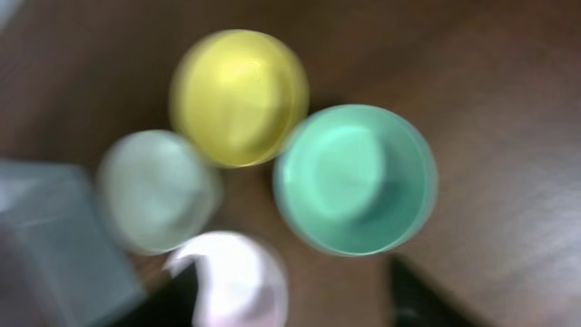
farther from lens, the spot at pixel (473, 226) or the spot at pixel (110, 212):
The spot at pixel (110, 212)
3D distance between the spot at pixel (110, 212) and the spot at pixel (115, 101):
131 millimetres
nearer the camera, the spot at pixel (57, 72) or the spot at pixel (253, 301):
The spot at pixel (253, 301)
